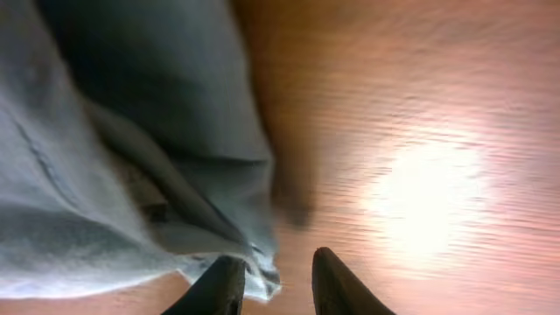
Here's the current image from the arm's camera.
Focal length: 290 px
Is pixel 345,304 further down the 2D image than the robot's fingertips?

yes

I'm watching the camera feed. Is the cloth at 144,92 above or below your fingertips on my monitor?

above

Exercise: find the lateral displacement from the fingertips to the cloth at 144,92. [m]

left 0.035 m

